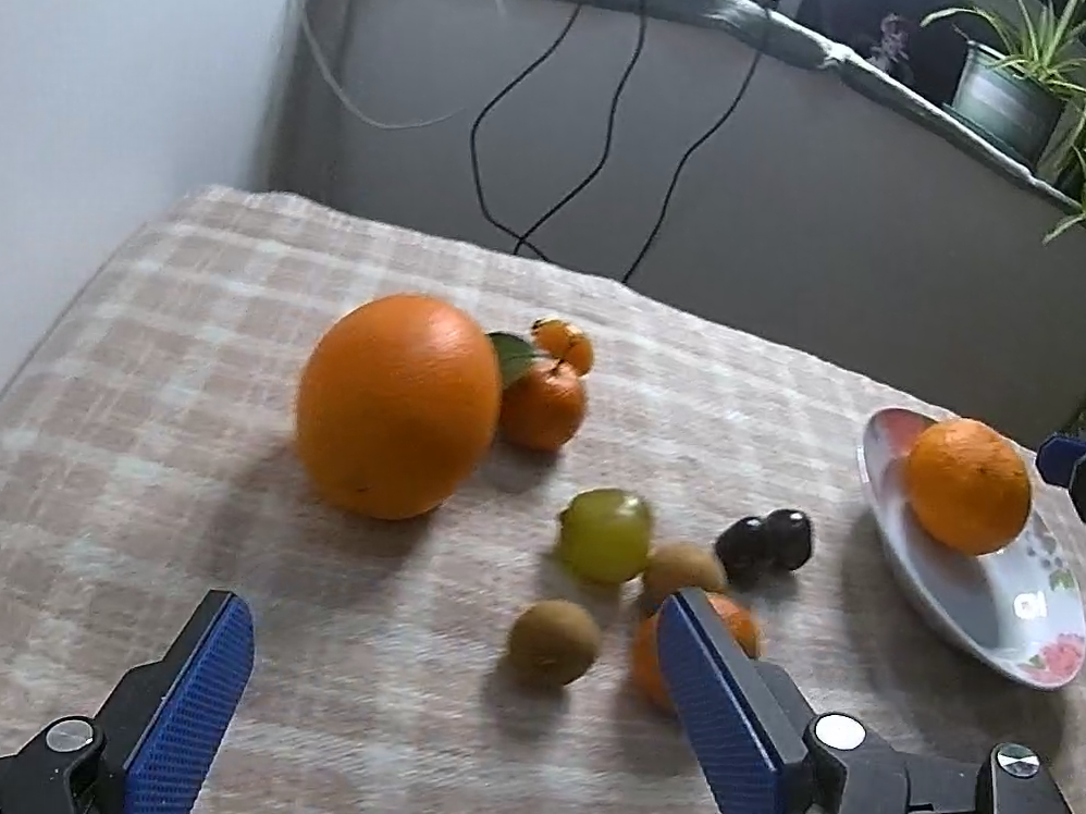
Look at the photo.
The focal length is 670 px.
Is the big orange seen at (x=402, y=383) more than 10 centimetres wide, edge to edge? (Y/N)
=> N.
